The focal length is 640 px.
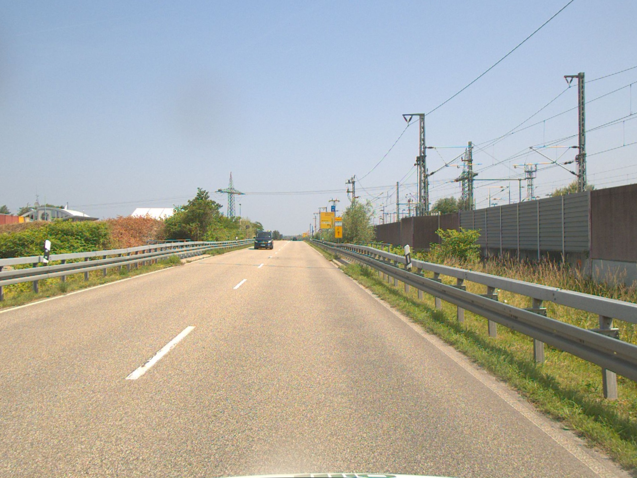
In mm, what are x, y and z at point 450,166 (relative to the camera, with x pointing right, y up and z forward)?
(10311, 5403, 50262)

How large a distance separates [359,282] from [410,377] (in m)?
14.7

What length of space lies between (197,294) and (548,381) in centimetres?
1156

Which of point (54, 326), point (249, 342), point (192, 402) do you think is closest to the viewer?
point (192, 402)

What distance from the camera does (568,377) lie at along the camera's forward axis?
7599 millimetres

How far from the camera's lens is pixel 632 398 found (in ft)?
22.3

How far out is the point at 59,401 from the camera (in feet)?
19.6

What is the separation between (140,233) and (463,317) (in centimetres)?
4903

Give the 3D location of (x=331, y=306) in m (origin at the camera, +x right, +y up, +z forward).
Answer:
(0.28, -1.43, 14.28)

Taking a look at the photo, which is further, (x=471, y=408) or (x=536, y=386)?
(x=536, y=386)

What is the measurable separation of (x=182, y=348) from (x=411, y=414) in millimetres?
4209

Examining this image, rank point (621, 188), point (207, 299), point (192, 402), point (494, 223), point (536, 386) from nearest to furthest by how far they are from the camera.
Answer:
point (192, 402)
point (536, 386)
point (207, 299)
point (621, 188)
point (494, 223)

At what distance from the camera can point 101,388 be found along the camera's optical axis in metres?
6.48

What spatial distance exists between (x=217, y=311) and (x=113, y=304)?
265 centimetres

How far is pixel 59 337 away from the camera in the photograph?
9.59 m

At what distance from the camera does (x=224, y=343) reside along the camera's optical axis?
930 cm

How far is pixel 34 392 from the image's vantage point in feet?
20.7

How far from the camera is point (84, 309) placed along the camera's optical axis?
13.2m

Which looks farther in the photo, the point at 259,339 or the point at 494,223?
the point at 494,223

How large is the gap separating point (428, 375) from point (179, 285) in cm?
1387

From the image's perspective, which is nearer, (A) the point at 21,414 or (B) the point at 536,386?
(A) the point at 21,414

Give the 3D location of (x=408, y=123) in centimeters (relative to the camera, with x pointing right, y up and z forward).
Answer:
(701, 857, 5003)

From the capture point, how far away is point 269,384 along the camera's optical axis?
265 inches
